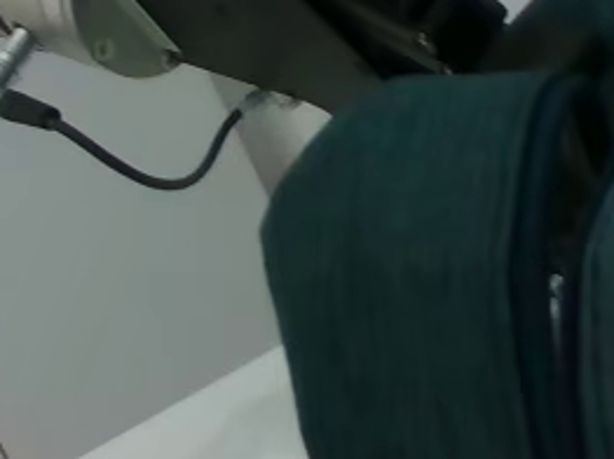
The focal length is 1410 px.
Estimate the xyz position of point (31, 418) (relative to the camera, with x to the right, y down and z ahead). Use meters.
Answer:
(-0.266, 0.183, 1.357)

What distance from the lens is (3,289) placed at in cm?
131.3

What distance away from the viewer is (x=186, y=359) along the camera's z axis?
4.442 feet

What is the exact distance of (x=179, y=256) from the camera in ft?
4.33

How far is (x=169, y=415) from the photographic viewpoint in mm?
756

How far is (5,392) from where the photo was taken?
134.5 centimetres

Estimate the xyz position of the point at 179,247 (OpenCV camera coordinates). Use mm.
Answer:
(-119, 17, 1316)

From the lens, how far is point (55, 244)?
4.277ft

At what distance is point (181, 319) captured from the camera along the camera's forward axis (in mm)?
1340

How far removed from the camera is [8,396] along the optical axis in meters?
1.35

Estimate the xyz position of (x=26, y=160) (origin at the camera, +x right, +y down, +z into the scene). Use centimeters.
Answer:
(-25.4, -6.3, 127.1)

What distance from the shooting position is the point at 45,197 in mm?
1286
